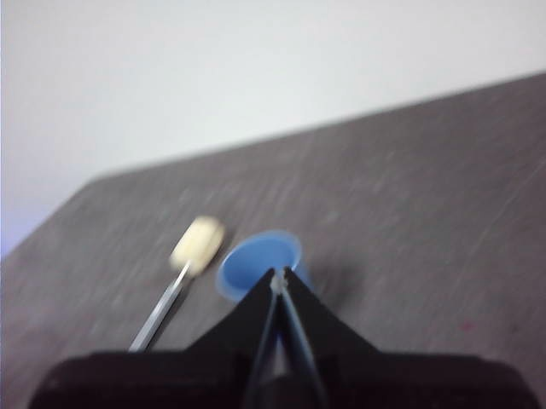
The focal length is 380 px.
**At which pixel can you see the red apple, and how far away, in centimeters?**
not in view

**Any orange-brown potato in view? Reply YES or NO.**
NO

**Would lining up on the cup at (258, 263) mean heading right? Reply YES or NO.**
NO

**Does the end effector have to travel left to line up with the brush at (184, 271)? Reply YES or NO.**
YES

